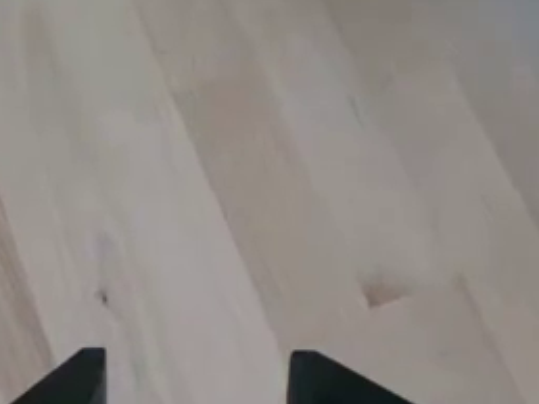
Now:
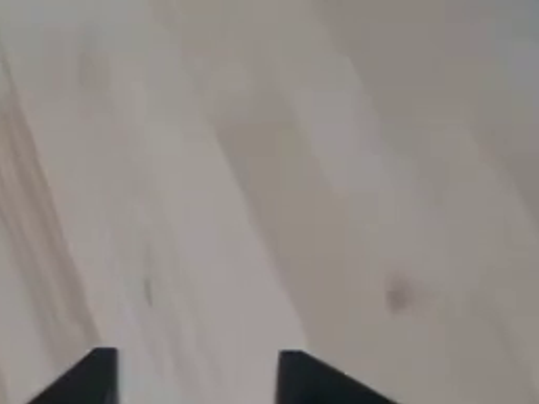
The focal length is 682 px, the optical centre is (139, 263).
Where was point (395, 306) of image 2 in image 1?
[373, 302]
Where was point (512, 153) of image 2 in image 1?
[507, 126]
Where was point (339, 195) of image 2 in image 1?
[315, 179]
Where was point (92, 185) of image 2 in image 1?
[42, 174]
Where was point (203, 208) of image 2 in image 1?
[165, 198]
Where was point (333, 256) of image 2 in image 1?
[307, 249]
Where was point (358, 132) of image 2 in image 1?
[338, 105]
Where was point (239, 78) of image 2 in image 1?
[205, 43]
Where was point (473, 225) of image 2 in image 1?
[461, 209]
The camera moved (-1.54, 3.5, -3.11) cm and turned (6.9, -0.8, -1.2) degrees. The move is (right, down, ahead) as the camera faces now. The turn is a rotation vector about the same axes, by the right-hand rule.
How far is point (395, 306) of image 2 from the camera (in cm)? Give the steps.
Same point in image 1: (373, 302)
Lens distortion: small
With the camera's turn undone = (373, 302) rotated by (-6.9, 0.8, 1.2) degrees = (386, 391)
Parallax in y = 391 - 306 = 85 px
Pixels from centre = 391 - 263 = 128 px
Depth = (focal length * move down - pixels from centre * move ahead) / parallax = (682 * 3.5 - 128 * (-3.11)) / 85 = (2387 - (-398.08)) / 85 = 2785.08 / 85 = 32.8 cm
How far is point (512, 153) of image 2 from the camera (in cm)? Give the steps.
Same point in image 1: (507, 126)
Lens distortion: small
With the camera's turn undone = (507, 126) rotated by (-6.9, 0.8, 1.2) degrees = (515, 217)
Parallax in y = 217 - 153 = 64 px
Pixels from centre = 217 - 263 = -46 px
Depth = (focal length * move down - pixels from centre * move ahead) / parallax = (682 * 3.5 - (-46) * (-3.11)) / 64 = (2387 - 143.06) / 64 = 2243.94 / 64 = 35.1 cm
